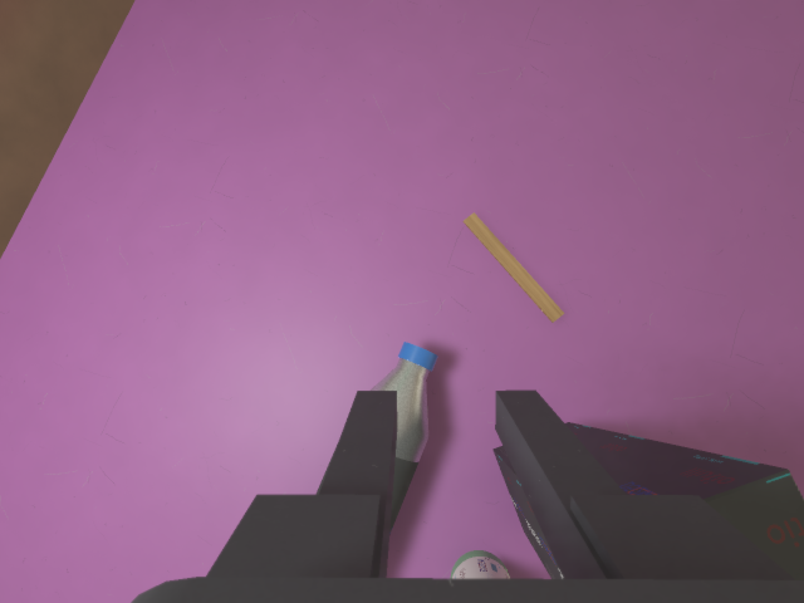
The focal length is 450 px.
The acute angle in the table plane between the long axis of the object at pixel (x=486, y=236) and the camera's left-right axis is 52 degrees.
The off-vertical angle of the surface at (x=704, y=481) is 0 degrees.
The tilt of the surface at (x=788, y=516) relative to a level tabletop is 0 degrees.
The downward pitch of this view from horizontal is 77 degrees.
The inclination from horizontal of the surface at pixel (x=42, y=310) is 0 degrees.
